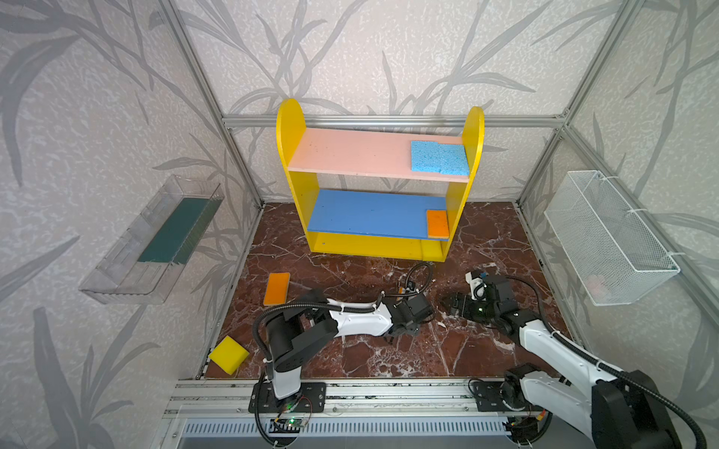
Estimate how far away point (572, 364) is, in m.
0.489
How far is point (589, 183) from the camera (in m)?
0.840
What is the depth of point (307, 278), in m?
0.997
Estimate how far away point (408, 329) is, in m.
0.794
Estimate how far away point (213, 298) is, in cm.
94.7
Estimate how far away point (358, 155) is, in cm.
79.2
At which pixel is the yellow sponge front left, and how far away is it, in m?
(228, 354), 0.808 m
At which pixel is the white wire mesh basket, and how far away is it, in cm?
(618, 258), 63.6 cm
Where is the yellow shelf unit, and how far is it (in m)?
(400, 195), 1.236 m
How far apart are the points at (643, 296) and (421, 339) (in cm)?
58.0
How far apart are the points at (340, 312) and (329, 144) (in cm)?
49.7
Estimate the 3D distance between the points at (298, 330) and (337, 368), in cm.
38.7
